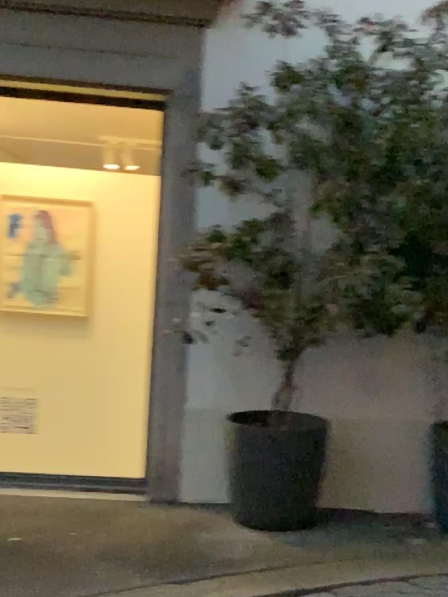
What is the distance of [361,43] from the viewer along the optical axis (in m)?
4.58

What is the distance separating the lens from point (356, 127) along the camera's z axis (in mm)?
4742

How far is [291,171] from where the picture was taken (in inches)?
191

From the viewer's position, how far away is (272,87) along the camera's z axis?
466 centimetres

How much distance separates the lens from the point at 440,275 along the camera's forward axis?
4.75 metres

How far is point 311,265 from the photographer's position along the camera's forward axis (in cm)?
489

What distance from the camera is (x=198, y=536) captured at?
16.0 feet
